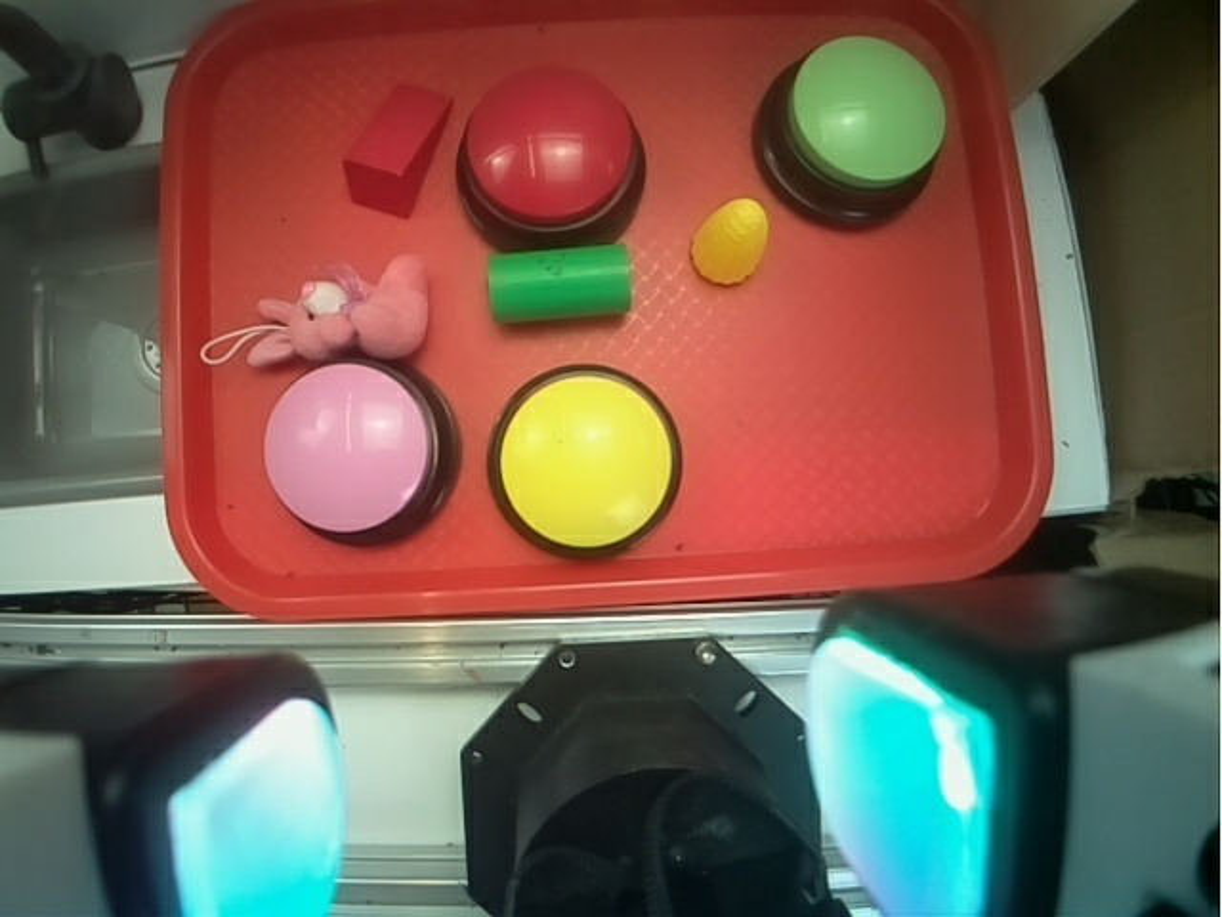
Question: If the yellow button near (587,459) were moved slightly leftward in the frame, would it get farther from the bunny in the image?
a. yes b. no
Answer: b

Question: Would a gripper nudging the pink button near (352,446) straight to the image's vertical midline push it left or right?
a. right b. left
Answer: a

Question: Which way should the camera pan to bring the pink button near (352,446) to the centre of the view, left or right?
a. left b. right
Answer: a

Question: To put a marker next to the green cylinder near (558,285) on the side nearest the bunny, should it go on the right or left of the green cylinder near (558,285) in the photo?
a. right b. left
Answer: b

Question: Does the green button near (869,111) lie within pixel columns width / 2 to width?
a. yes b. no
Answer: a

